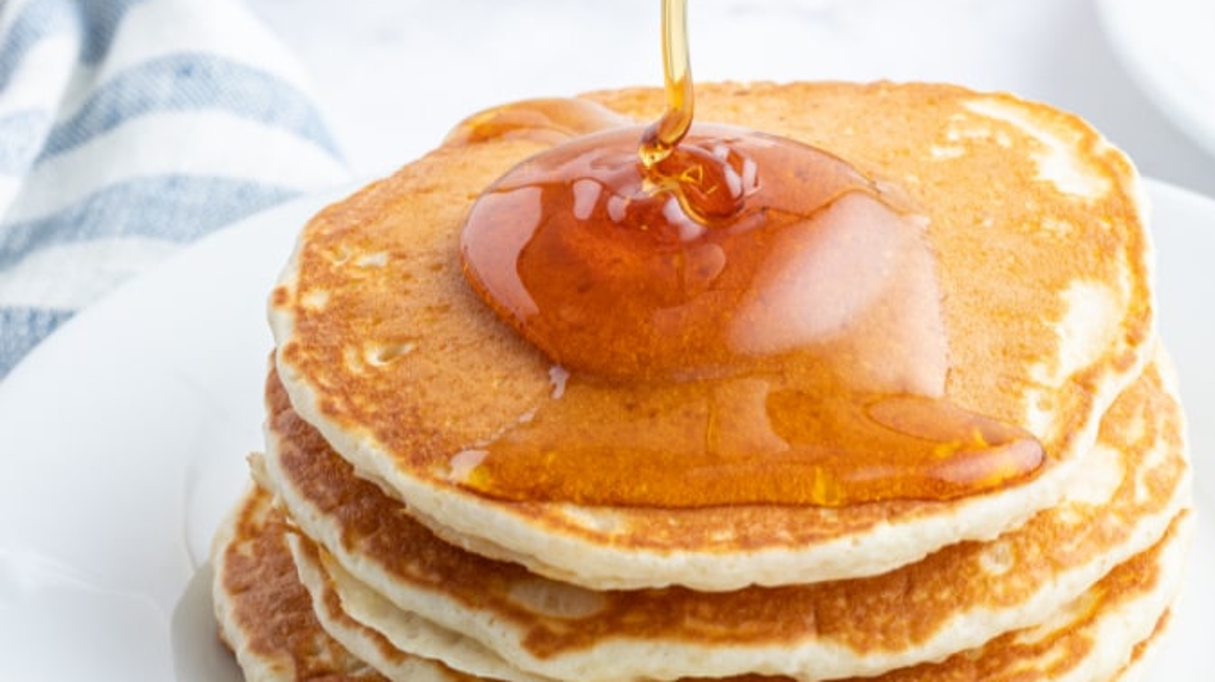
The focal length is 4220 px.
### How far does the stack of pancakes lie from the point of view of this shot in inches? Write numbers in words.
sixteen inches

